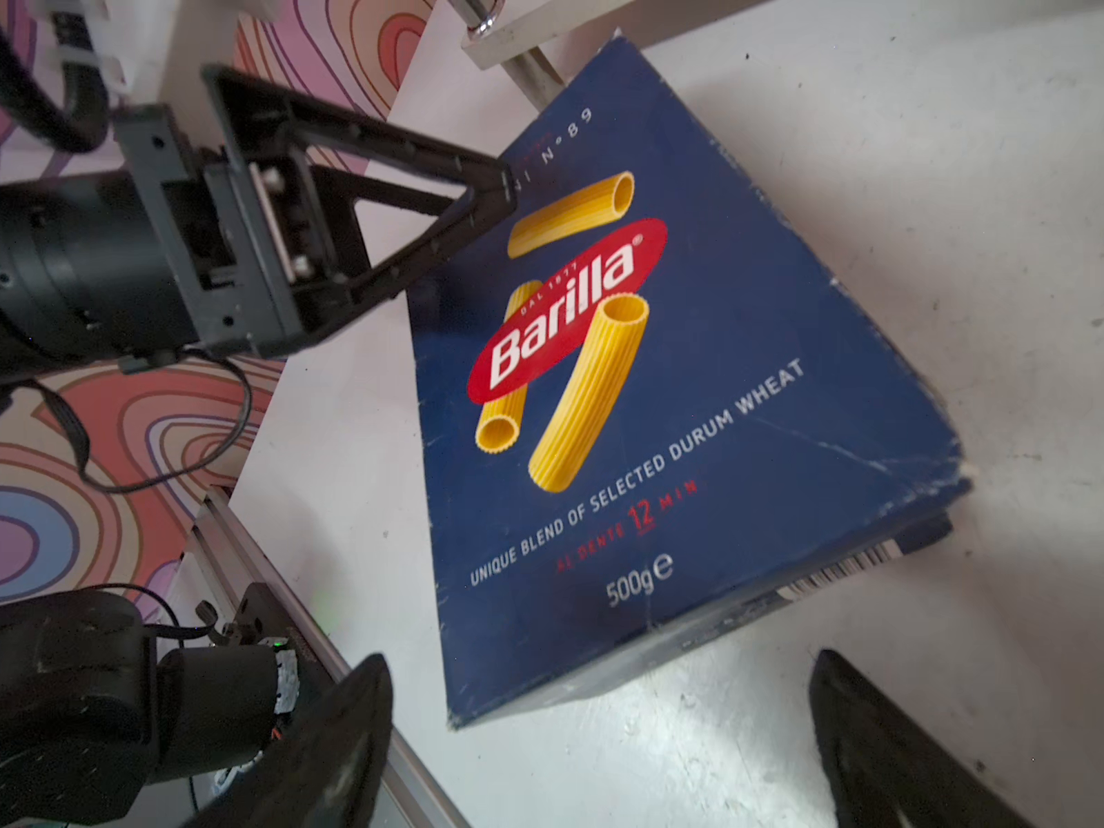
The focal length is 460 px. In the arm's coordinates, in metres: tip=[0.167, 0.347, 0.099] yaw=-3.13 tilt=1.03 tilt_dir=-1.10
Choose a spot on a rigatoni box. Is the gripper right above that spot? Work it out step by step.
Rigatoni box: at (691, 444)
Going straight down, the gripper lands at: (736, 656)
Offset right in the image ≈ 0.022 m (measured parallel to the ground, though from here the point appears left of the landing spot)
Offset up in the image ≈ 0.046 m
Image right, in the arm's axes = (cos(yaw), sin(yaw)) = (cos(-3.13), sin(-3.13)) = (-1.000, -0.012)
Image up, in the arm's axes = (-sin(yaw), cos(yaw)) = (0.012, -1.000)
Move = offset right · image right + offset up · image up = 0.022 · (-1.000, -0.012) + 0.046 · (0.012, -1.000) = (-0.021, -0.046) m
New position = tip + move = (0.167, 0.347) + (-0.021, -0.046) = (0.146, 0.301) m
Distance to move = √((-0.021)² + (-0.046)²) = 0.051 m
Lined up (within 0.02 m)? 0.051 ≥ 0.02, so no
